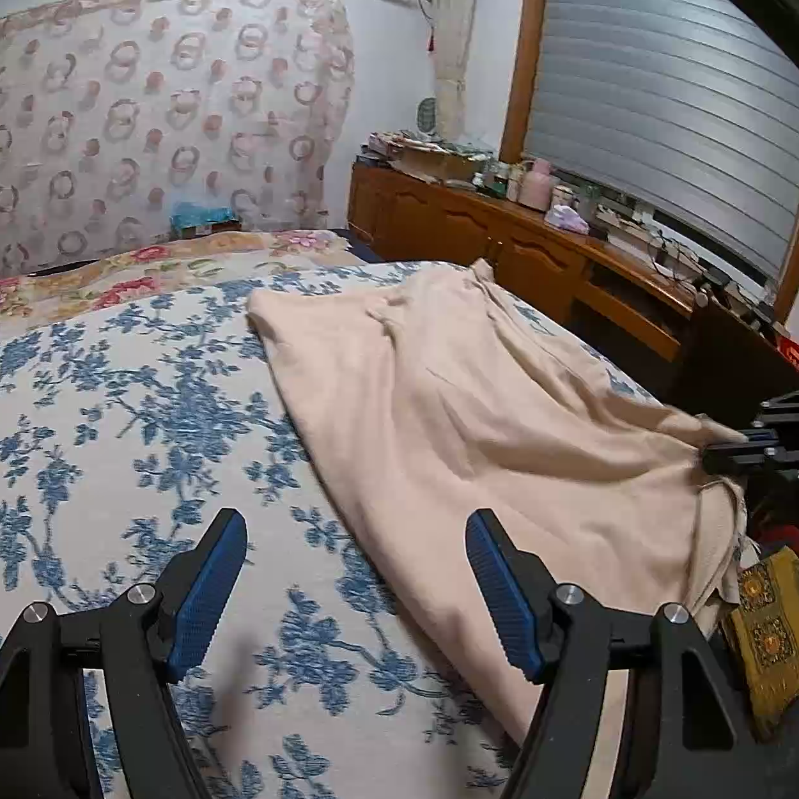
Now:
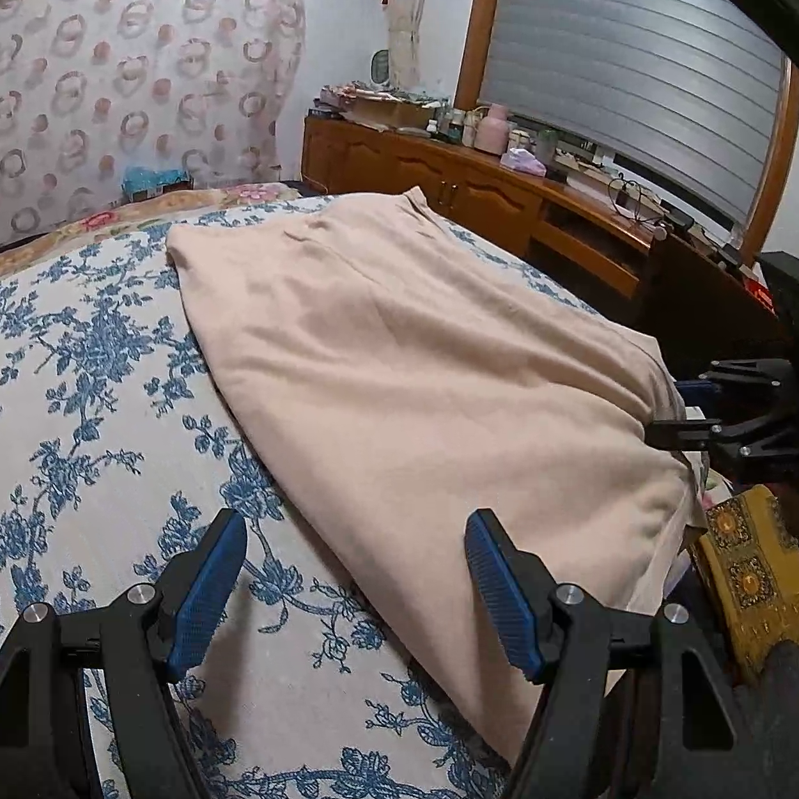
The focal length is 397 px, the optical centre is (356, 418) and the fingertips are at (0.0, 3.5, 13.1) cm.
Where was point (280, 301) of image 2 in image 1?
[369, 386]
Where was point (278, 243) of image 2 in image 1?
[358, 319]
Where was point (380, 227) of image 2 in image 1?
[452, 305]
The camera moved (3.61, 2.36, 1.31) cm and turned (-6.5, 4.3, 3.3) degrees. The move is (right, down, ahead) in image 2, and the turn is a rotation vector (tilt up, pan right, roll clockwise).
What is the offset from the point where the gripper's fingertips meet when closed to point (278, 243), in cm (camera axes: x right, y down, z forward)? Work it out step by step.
In image 1: (358, 319)
Lens distortion: too large to triangulate
Depth ≈ 27.4 cm
Right of the camera ≈ -5.9 cm
Down from the camera ≈ -13.1 cm
Offset = (right, down, depth) - fingertips = (-5.9, -13.1, 27.4) - (0.0, 3.5, 13.1) = (-5.9, -16.6, 14.3) cm
Between the fingers? no
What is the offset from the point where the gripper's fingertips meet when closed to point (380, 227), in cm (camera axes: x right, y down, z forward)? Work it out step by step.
In image 1: (452, 305)
Lens distortion: too large to triangulate
Depth ≈ 28.4 cm
Right of the camera ≈ 1.9 cm
Down from the camera ≈ -14.9 cm
Offset = (right, down, depth) - fingertips = (1.9, -14.9, 28.4) - (0.0, 3.5, 13.1) = (1.9, -18.4, 15.3) cm
Between the fingers? no
